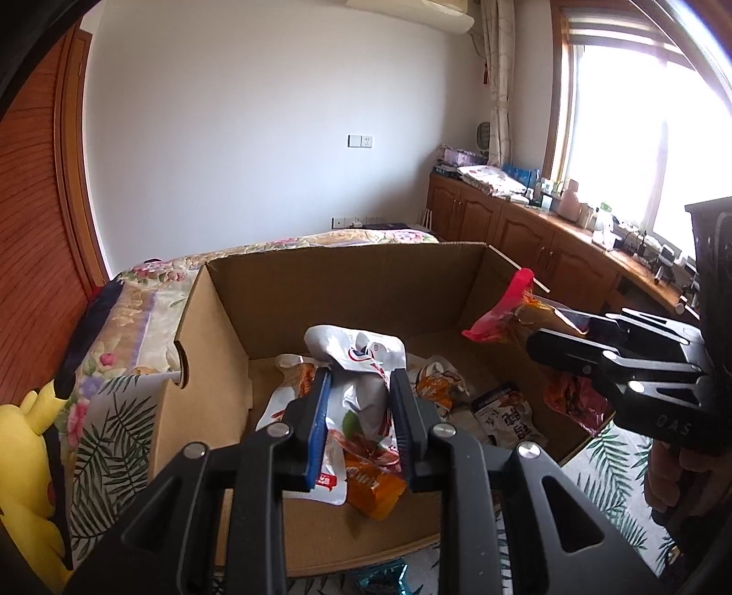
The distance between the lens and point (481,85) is 5 ft.
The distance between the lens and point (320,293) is 1 ft.
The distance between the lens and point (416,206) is 7 ft.
